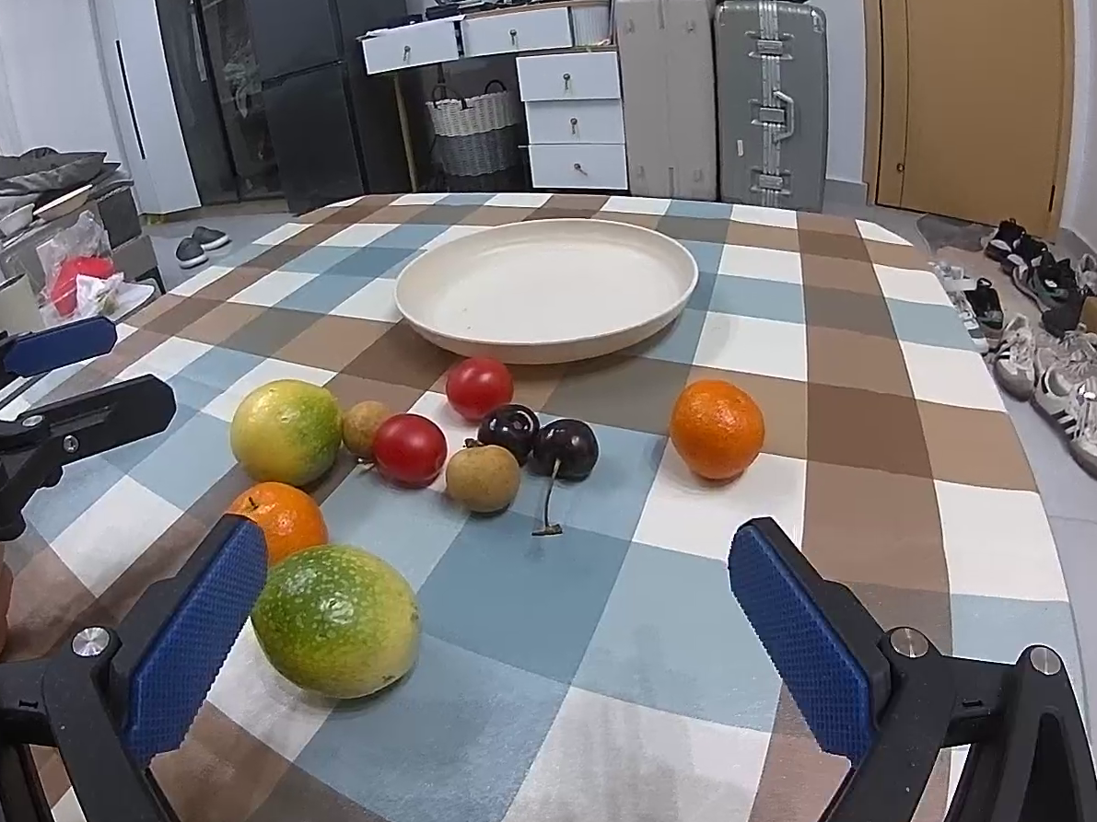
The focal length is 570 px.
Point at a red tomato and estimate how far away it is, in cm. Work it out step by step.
Pixel: (412, 450)
Edge pixels: (392, 480), (427, 418)
Apparent size = √((427 - 392)² + (480 - 418)²) = 71 px
Real size ≈ 3.3 cm
Distance from the camera = focal length × real size / apparent size = 570 × 3.3 / 71 = 26.5 cm
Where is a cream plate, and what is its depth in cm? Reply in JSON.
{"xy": [540, 292], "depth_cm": 42.3}
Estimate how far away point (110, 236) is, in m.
1.711
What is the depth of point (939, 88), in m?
1.576
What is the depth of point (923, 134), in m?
1.713
